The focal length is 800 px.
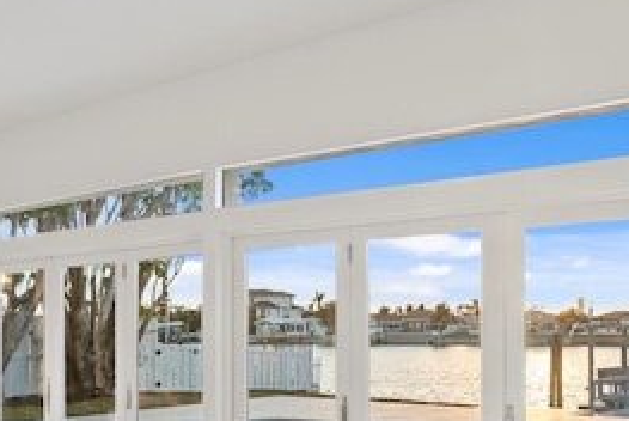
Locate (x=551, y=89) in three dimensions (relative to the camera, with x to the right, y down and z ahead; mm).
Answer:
(1083, -536, 3803)

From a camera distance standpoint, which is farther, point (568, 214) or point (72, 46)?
point (72, 46)

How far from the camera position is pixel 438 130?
13.6ft

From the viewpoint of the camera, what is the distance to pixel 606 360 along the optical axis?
367 cm

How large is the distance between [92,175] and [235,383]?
1901 millimetres

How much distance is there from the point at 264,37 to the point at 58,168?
222 cm

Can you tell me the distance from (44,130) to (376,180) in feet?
9.67

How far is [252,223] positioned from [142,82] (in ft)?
4.16

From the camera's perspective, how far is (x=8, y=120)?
20.3 ft

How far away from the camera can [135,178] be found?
5.43 metres

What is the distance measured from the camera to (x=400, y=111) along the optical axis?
4.27 metres

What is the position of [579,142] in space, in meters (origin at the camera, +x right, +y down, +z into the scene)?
(1.23, -0.30, 3.80)

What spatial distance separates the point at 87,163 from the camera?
575 cm

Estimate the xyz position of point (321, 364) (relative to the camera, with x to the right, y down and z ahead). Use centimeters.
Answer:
(4, 91, 459)

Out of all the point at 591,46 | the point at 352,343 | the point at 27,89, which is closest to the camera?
the point at 591,46

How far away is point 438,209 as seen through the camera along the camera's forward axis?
4.13 m

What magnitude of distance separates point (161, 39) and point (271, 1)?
2.59 feet

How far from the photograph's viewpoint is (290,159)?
4752 mm

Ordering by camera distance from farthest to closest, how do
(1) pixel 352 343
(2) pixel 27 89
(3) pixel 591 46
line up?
(2) pixel 27 89 > (1) pixel 352 343 > (3) pixel 591 46

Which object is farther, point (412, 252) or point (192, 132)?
point (192, 132)

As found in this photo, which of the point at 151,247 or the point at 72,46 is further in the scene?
the point at 151,247

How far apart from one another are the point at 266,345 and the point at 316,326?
1.26 feet

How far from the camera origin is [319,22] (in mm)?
4383
